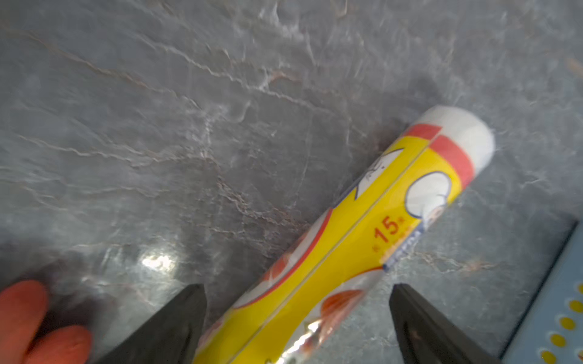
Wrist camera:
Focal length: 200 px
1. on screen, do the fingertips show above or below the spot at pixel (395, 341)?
above
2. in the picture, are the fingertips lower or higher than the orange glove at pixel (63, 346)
higher
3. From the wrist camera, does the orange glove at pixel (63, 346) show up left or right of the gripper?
left
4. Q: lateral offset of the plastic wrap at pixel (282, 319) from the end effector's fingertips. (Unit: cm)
left 0.5
